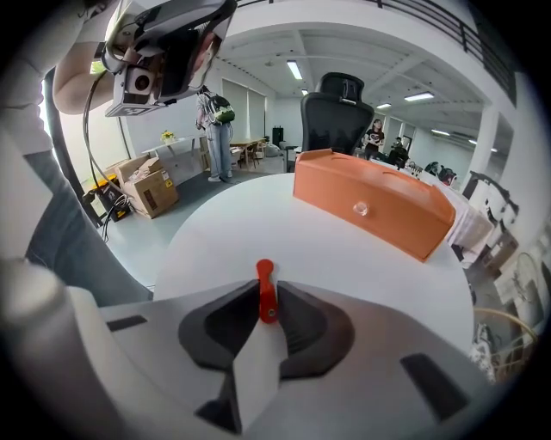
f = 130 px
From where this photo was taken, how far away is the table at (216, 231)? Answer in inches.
~6.8 inches
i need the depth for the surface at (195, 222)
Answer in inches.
~7.5 inches
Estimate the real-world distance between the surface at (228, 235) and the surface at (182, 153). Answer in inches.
~104.7 inches
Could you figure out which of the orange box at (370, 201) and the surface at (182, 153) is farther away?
the surface at (182, 153)
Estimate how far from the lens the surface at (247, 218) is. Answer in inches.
~7.6 inches
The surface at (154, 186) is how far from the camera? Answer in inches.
~48.9 inches
